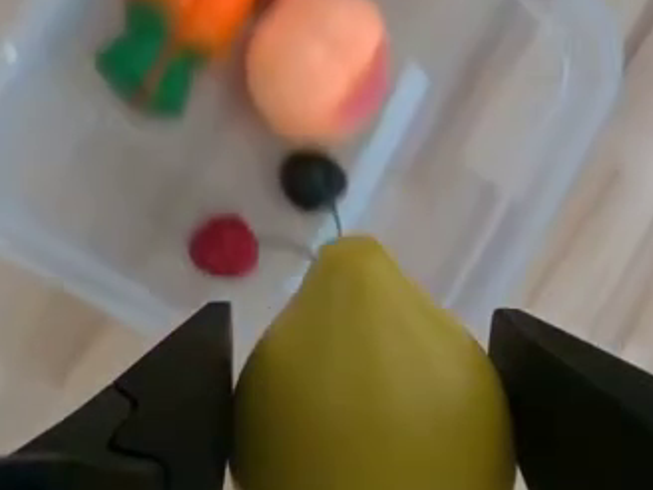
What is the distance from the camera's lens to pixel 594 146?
0.316 metres

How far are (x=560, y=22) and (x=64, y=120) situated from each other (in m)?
0.224

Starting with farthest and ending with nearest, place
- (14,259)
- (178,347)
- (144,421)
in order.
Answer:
(14,259) > (178,347) > (144,421)

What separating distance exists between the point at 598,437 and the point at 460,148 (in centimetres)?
22.0

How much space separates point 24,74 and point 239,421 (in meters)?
0.174

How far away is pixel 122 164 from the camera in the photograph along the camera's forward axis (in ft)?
0.762

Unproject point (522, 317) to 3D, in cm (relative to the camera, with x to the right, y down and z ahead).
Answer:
(3.1, 1.2, 10.5)

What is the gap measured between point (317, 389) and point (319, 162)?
161 mm

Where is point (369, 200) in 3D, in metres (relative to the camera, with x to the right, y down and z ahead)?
(0.018, -0.019, 0.273)

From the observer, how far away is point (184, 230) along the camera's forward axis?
0.244m

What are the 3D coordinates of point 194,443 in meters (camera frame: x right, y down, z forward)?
(-0.015, 0.023, 0.074)

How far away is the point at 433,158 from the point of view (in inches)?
11.13

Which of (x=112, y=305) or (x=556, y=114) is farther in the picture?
(x=556, y=114)

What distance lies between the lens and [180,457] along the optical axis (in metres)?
0.068

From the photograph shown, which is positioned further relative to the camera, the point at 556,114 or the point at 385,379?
the point at 556,114

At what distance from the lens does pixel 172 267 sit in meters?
0.244

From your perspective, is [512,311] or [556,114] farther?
[556,114]

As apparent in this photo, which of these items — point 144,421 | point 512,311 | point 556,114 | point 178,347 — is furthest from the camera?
point 556,114

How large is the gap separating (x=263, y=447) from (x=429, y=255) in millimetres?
206

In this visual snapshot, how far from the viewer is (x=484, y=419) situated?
9.1cm

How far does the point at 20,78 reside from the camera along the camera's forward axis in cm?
21.6

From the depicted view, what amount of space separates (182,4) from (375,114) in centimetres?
9.8

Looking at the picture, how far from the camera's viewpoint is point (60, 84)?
22.1 cm
